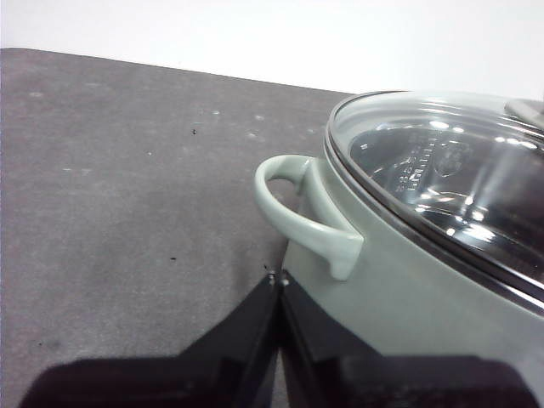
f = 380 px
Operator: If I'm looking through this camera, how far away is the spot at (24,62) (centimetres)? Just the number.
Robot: 61
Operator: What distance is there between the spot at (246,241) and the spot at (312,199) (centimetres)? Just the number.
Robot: 16
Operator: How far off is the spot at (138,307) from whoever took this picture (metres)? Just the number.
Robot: 0.26
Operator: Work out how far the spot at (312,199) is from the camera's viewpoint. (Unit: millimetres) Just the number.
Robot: 192
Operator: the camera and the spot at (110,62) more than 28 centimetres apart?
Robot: yes
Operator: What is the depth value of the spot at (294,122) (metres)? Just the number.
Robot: 0.60
